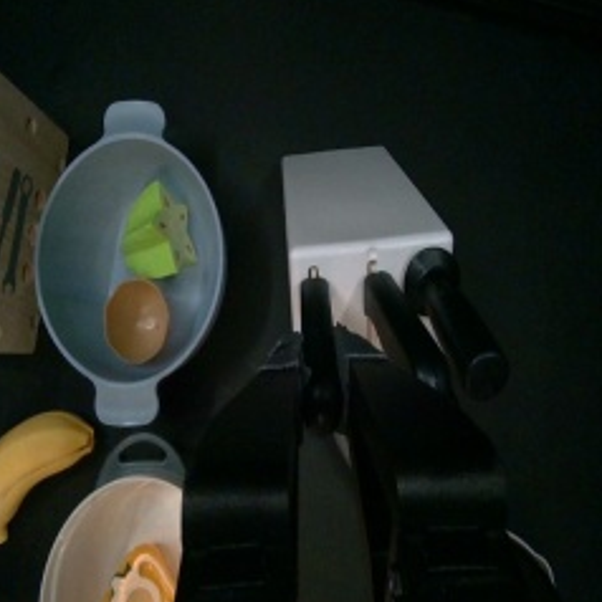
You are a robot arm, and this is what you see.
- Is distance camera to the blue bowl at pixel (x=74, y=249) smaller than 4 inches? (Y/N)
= N
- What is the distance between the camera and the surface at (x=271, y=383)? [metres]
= 0.105
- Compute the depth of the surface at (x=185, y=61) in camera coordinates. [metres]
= 0.313
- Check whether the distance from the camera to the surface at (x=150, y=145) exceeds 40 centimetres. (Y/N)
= N
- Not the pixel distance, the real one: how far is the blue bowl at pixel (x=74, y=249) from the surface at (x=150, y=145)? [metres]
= 0.076
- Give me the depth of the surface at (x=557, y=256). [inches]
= 11.9
